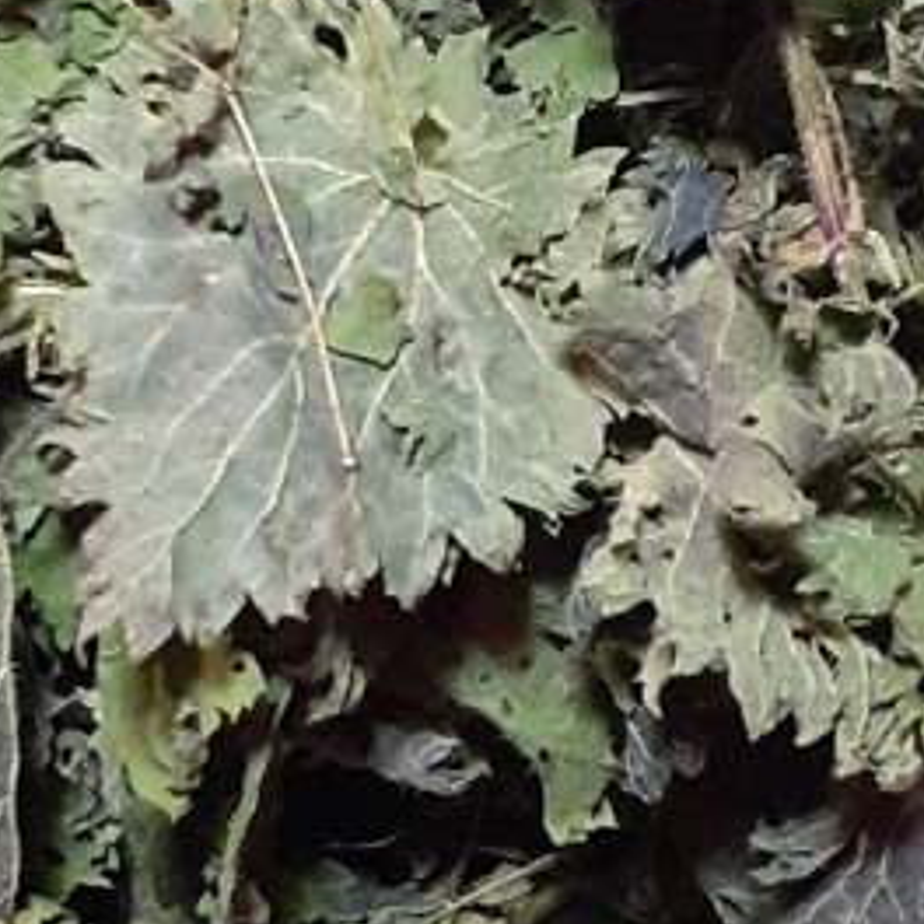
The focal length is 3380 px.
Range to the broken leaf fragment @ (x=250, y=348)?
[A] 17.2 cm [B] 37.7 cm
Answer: A
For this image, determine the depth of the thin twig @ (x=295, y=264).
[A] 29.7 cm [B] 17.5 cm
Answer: B
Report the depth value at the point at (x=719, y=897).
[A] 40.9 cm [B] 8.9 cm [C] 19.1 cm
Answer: C
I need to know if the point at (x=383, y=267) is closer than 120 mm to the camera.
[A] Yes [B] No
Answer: B
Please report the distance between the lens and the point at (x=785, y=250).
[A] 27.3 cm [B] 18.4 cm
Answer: B
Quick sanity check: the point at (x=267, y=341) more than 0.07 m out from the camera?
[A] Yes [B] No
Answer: A
